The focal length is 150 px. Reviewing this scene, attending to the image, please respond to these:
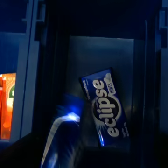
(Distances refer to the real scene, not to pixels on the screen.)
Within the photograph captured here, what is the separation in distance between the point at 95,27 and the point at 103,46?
1.12 inches

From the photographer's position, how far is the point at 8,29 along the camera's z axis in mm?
193

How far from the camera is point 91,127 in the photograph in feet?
0.588

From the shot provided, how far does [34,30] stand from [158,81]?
9.5 centimetres

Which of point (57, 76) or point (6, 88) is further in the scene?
point (6, 88)

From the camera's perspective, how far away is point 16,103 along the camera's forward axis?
10.7 cm

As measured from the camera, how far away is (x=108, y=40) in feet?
0.613

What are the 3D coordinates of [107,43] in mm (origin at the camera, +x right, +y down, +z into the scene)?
(29, -50, 187)

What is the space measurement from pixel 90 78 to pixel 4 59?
0.109 meters

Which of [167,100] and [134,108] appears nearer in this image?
[167,100]

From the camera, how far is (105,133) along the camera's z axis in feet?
0.539

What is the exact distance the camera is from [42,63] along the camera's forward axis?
0.119 m

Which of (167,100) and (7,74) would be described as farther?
(7,74)

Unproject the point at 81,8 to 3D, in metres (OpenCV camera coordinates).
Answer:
(-0.002, -0.066, 0.135)

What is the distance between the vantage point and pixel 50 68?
135 mm

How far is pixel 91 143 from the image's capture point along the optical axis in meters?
0.180

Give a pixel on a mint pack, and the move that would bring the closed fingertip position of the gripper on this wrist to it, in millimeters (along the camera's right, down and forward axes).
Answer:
(106, 107), offset (14, -6, 68)

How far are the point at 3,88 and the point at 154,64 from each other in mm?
158
